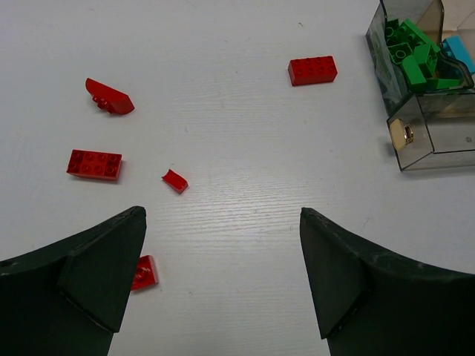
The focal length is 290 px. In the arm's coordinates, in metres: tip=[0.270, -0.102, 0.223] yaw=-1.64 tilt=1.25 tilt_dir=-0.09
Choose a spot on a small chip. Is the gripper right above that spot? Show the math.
Small chip: pixel (175, 180)
Going straight down, the gripper lands at: (217, 258)
Gap right in the picture ≈ -0.055 m
Gap up in the picture ≈ 0.092 m
Picture right, in the arm's axes = (cos(yaw), sin(yaw)) = (cos(-1.64), sin(-1.64)) = (-0.069, -0.998)
Picture up, in the arm's axes = (-sin(yaw), cos(yaw)) = (0.998, -0.069)
Move = gap right · picture right + gap up · picture up = -0.055 · (-0.069, -0.998) + 0.092 · (0.998, -0.069) = (0.096, 0.049) m
New position = tip + move = (0.270, -0.102) + (0.096, 0.049) = (0.366, -0.053) m
Distance to move = √(0.096² + 0.049²) = 0.108 m
Lined up (within 0.02 m)? 0.108 ≥ 0.02, so no
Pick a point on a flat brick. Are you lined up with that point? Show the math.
Flat brick: pixel (312, 70)
Going straight down, the gripper lands at: (217, 258)
Gap right in the picture ≈ 0.129 m
Gap up in the picture ≈ 0.257 m
Picture right, in the arm's axes = (cos(yaw), sin(yaw)) = (cos(-1.64), sin(-1.64)) = (-0.069, -0.998)
Picture up, in the arm's axes = (-sin(yaw), cos(yaw)) = (0.998, -0.069)
Move = gap right · picture right + gap up · picture up = 0.129 · (-0.069, -0.998) + 0.257 · (0.998, -0.069) = (0.248, -0.146) m
New position = tip + move = (0.270, -0.102) + (0.248, -0.146) = (0.518, -0.248) m
Distance to move = √(0.248² + (-0.146)²) = 0.288 m
Lined up (within 0.02 m)? 0.288 ≥ 0.02, so no
